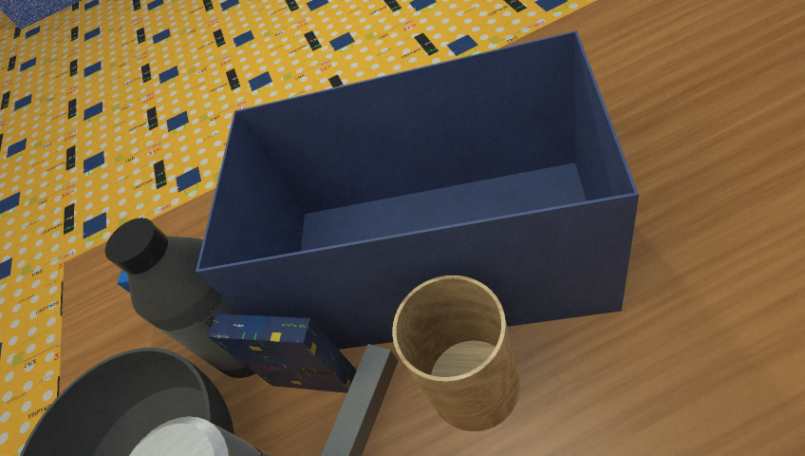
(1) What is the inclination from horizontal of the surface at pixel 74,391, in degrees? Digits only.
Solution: 88
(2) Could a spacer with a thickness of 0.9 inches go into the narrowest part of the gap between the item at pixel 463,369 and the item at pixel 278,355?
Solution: yes
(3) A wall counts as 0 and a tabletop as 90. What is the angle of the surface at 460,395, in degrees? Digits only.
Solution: 0
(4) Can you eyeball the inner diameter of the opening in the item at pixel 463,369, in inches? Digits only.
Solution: 2.1
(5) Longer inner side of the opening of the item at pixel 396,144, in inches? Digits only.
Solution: 9.0
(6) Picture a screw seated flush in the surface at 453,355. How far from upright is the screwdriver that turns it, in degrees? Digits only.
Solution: 0
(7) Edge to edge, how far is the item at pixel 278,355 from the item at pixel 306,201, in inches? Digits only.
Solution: 0.3
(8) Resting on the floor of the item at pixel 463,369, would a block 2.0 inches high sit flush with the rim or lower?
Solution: yes
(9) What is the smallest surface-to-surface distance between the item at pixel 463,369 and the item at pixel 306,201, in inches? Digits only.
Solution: 0.3
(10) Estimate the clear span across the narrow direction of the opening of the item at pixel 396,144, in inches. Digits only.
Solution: 5.1
